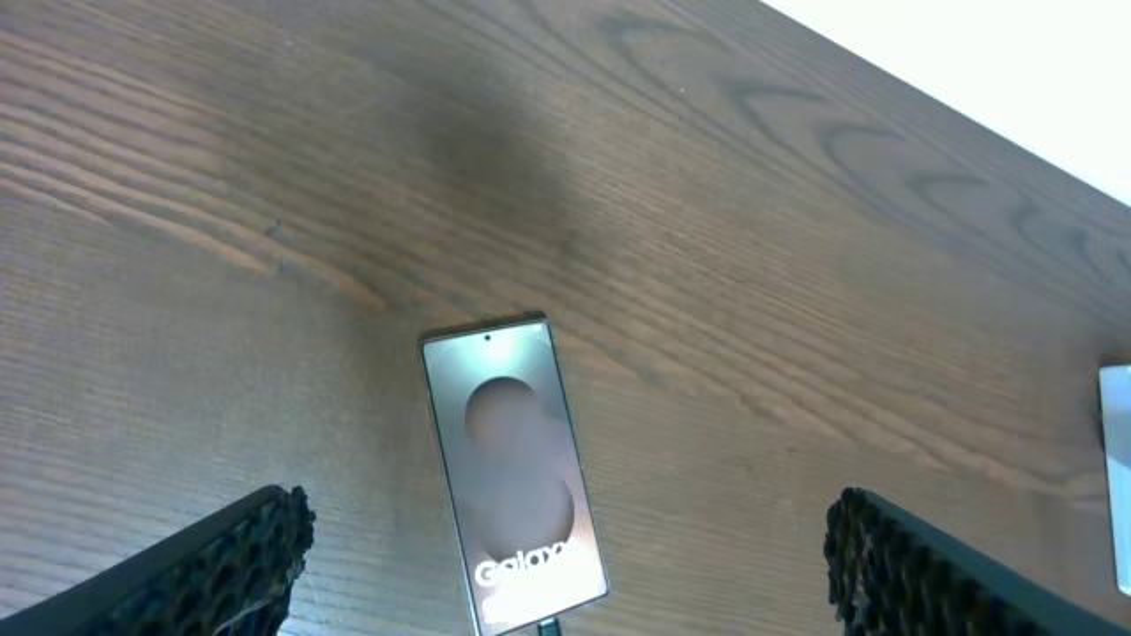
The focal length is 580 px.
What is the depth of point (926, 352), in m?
0.473
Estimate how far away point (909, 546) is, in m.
0.079
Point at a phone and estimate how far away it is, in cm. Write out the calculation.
Position in the image: (500, 412)
Edges: (448, 488), (578, 458)
Size in pixels = sqrt((578 - 448)^2 + (488 - 458)^2) = 133 px
True size ≈ 7.4 cm
Distance from the camera = focal length * true size / size in pixels = 580 * 7.4 / 133 = 32.3 cm
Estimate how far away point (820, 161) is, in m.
0.472
